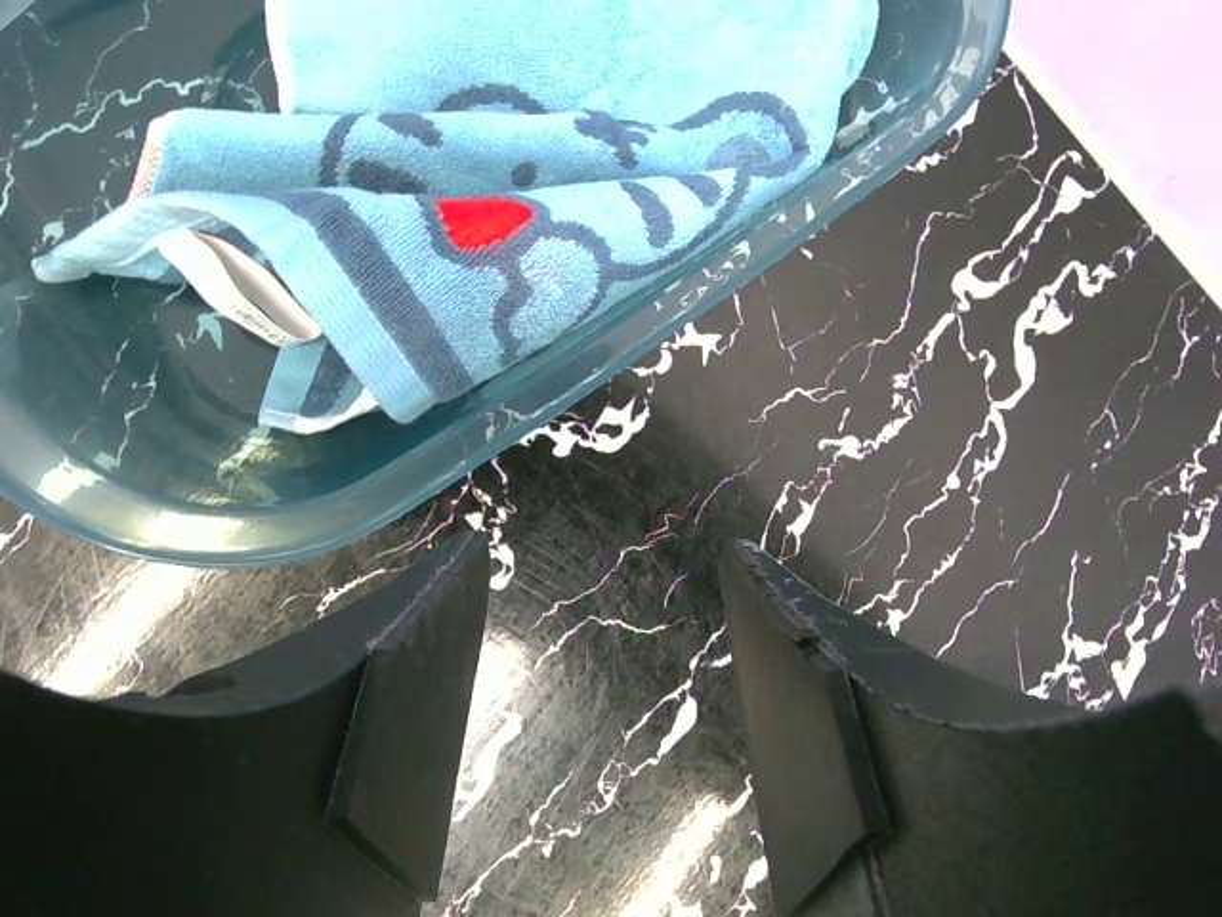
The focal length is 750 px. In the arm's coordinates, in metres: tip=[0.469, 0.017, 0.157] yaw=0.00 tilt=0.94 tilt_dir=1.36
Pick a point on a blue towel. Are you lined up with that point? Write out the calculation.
Blue towel: pixel (468, 180)
Spot straight below the gripper: (504, 528)
Gap right in the picture ≈ -0.021 m
Gap up in the picture ≈ 0.114 m
Picture right, in the arm's axes = (cos(yaw), sin(yaw)) = (cos(0.00), sin(0.00)) = (1.000, 0.000)
Picture up, in the arm's axes = (-sin(yaw), cos(yaw)) = (0.000, 1.000)
Move = gap right × picture right + gap up × picture up = -0.021 × (1.000, 0.000) + 0.114 × (0.000, 1.000) = (-0.021, 0.114) m
Target = tip + move = (0.469, 0.017) + (-0.021, 0.114) = (0.448, 0.131) m
Length of the move = √((-0.021)² + 0.114²) = 0.116 m
Lined up (within 0.02 m)? 0.116 ≥ 0.02, so no
